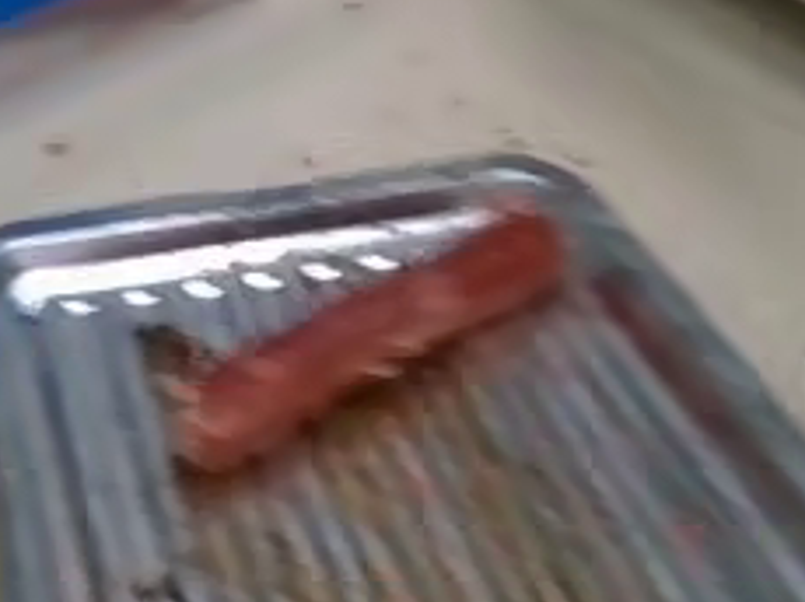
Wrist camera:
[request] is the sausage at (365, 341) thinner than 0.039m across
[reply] Yes
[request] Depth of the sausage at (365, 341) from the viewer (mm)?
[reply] Approximately 250mm.
